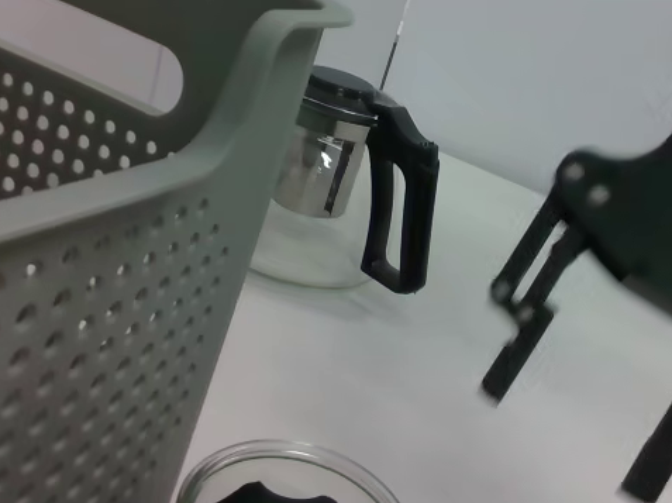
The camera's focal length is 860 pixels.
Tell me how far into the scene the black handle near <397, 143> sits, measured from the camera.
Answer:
0.482 m.
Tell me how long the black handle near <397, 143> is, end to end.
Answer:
0.108 m.
